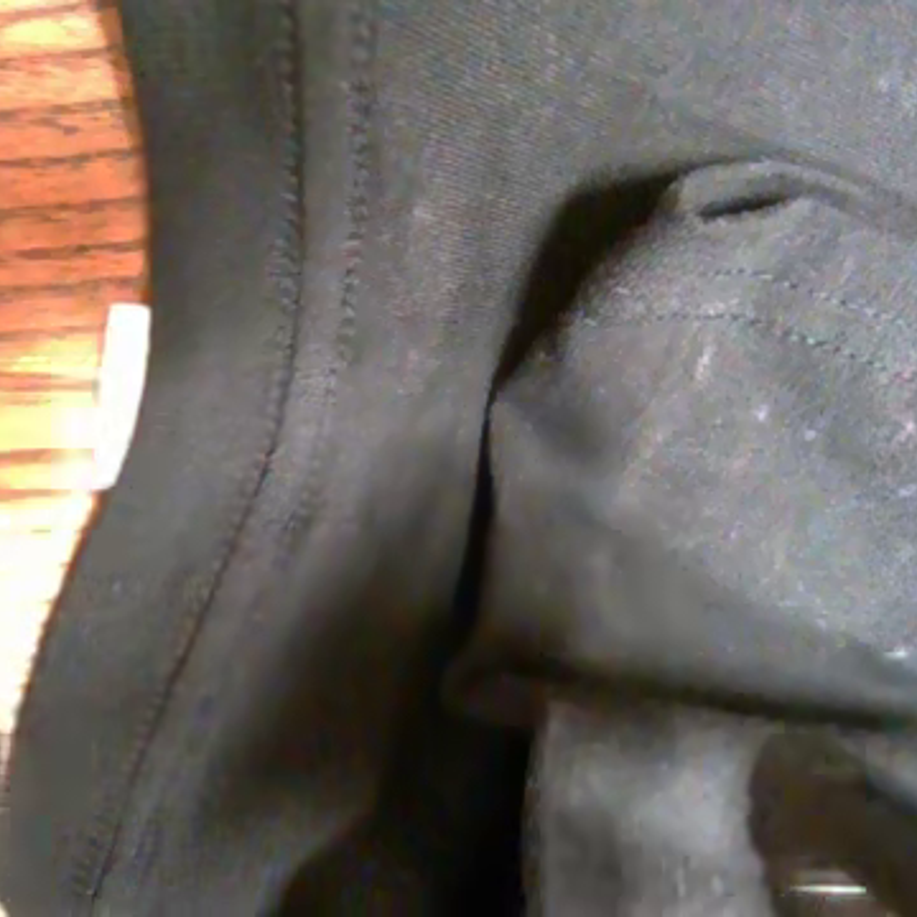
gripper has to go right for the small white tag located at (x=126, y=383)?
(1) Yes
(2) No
(2) No
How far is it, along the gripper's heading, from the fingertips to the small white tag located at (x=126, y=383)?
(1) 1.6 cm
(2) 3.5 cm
(2) 3.5 cm
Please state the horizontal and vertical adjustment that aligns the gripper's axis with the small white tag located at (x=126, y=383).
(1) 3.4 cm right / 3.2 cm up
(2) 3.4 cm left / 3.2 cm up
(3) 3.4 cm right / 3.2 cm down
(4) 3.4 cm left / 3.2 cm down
(2) 3.4 cm left / 3.2 cm up
